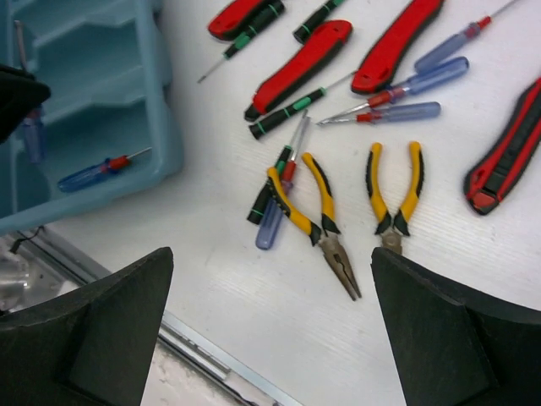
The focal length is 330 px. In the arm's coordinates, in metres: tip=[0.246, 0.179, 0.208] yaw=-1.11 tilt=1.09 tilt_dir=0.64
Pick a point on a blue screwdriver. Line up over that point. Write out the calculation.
Blue screwdriver: pixel (272, 224)
Spot straight below the gripper: (339, 268)
Offset right in the image ≈ -0.071 m
Offset up in the image ≈ 0.050 m
Image right, in the arm's axes = (cos(yaw), sin(yaw)) = (cos(-1.11), sin(-1.11)) = (0.445, -0.896)
Image up, in the arm's axes = (-sin(yaw), cos(yaw)) = (0.896, 0.445)
Move = offset right · image right + offset up · image up = -0.071 · (0.445, -0.896) + 0.050 · (0.896, 0.445) = (0.013, 0.086) m
Goal = tip + move = (0.246, 0.179) + (0.013, 0.086) = (0.259, 0.265) m
Length of the move = √(0.013² + 0.086²) = 0.087 m
Lined up already (within 0.02 m)? 0.087 ≥ 0.02, so no
